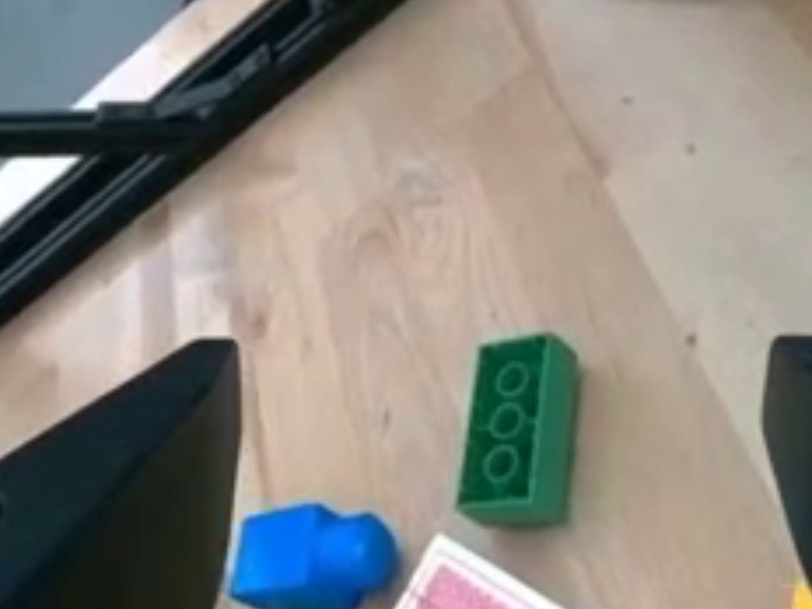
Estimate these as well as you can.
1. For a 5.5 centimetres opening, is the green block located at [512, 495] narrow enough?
Yes.
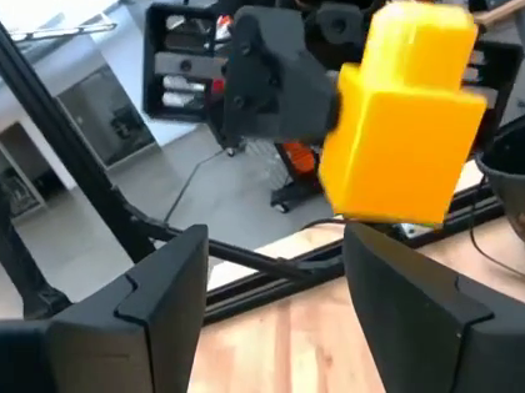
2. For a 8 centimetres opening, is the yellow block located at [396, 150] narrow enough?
Yes.
